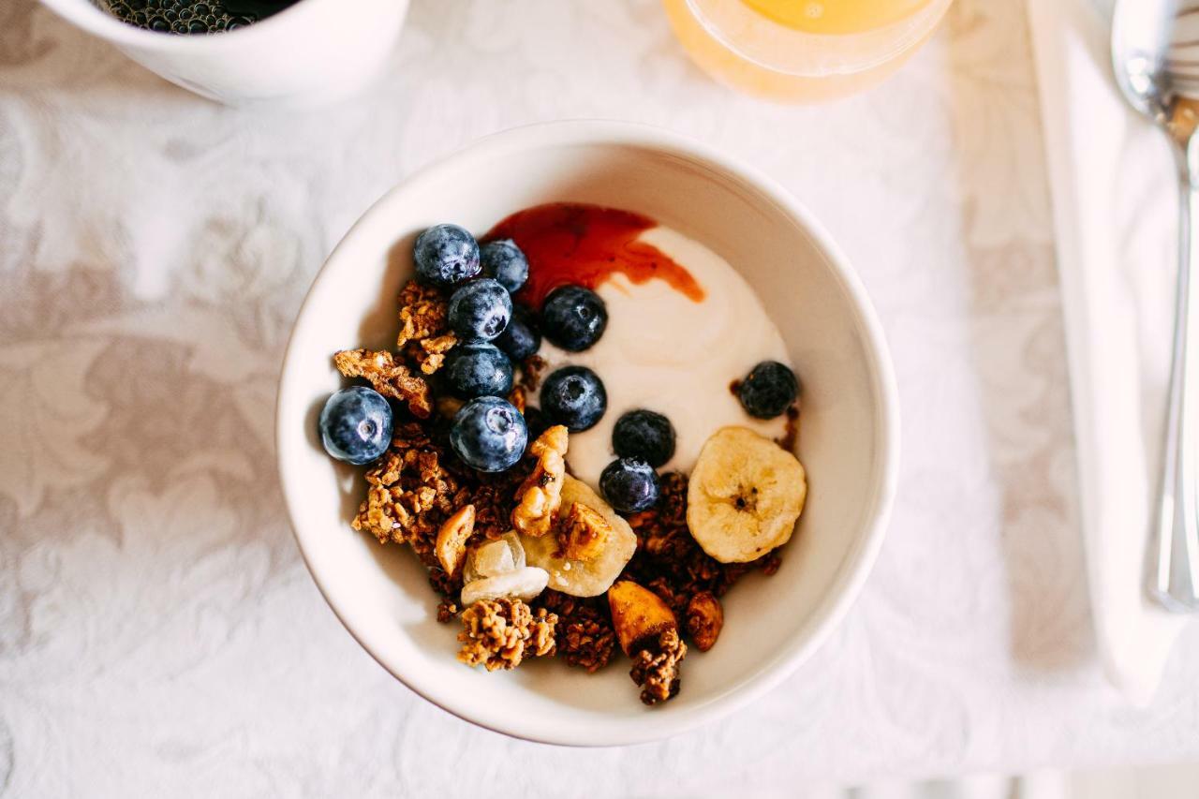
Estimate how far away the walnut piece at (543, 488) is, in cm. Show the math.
Opposite edges: (559, 424), (529, 536)
True size ≈ 2.7 cm
Apparent size = √((559 − 529)² + (536 − 424)²) = 116 px
Focal length ≈ 1630 px
Distance from the camera = focal length × true size ÷ apparent size = 1630 × 2.7 ÷ 116 = 37.9 cm
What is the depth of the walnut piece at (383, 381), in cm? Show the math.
Opposite edges: (334, 354), (432, 407)
True size ≈ 2.6 cm
Apparent size = √((432 − 334)² + (407 − 354)²) = 111 px
Distance from the camera = focal length × true size ÷ apparent size = 1630 × 2.6 ÷ 111 = 38.2 cm
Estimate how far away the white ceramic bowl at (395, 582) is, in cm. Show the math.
Opposite edges: (585, 121), (585, 747)
True size ≈ 14.2 cm
Apparent size = 747 − 121 = 626 px
Distance from the camera = focal length × true size ÷ apparent size = 1630 × 14.2 ÷ 626 = 37.0 cm
